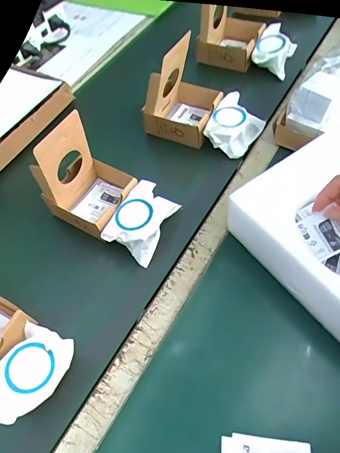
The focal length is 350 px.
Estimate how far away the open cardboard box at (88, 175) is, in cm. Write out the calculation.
Opposite edges: (39, 142), (109, 222)
True size ≈ 15.3 cm
Size in the image = sqrt((109 - 39)^2 + (222 - 142)^2) = 106 px
Distance = focal length * true size / size in the image = 350 * 15.3 / 106 = 50.5 cm
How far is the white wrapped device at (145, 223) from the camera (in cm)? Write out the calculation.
Opposite edges: (151, 181), (109, 242)
True size ≈ 10.8 cm
Size in the image = sqrt((151 - 109)^2 + (242 - 181)^2) = 74 px
Distance = focal length * true size / size in the image = 350 * 10.8 / 74 = 51.1 cm
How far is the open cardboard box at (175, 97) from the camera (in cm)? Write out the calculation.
Opposite edges: (190, 30), (146, 132)
True size ≈ 18.7 cm
Size in the image = sqrt((190 - 146)^2 + (132 - 30)^2) = 111 px
Distance = focal length * true size / size in the image = 350 * 18.7 / 111 = 59.0 cm
